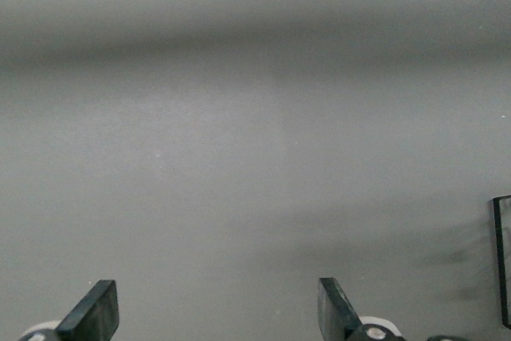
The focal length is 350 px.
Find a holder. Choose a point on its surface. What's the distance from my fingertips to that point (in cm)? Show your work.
Where the fingertips would meet: at (218, 301), depth ~ 16.4 cm
Holder: at (508, 261), depth ~ 57.8 cm
Ahead = object depth - fingertip depth = 57.8 - 16.4 = 41.4 cm
Right of the fingertips ~ 46.5 cm
Down from the fingertips ~ 9.0 cm
Distance = sqrt(ahead**2 + right**2 + down**2) = sqrt(41.4**2 + 46.5**2 + 9.0**2) = 62.9 cm
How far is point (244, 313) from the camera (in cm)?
59.3
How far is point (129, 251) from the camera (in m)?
0.589
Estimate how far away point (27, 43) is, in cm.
57.1
